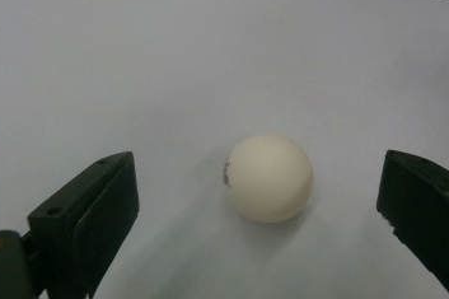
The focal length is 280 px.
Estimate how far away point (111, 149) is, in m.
0.150
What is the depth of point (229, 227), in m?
0.131
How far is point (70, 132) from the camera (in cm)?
15.4
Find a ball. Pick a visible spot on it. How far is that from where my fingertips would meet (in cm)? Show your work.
Where the fingertips would meet: at (253, 164), depth ≈ 11.4 cm
Ball: at (269, 178), depth ≈ 11.0 cm
Ahead = object depth - fingertip depth = 11.0 - 11.4 = -0.4 cm
Right of the fingertips ≈ 0.6 cm
Down from the fingertips ≈ 0.5 cm
Total distance = √(ahead² + right² + down²) = √((-0.4)² + 0.6² + 0.5²) = 0.9 cm
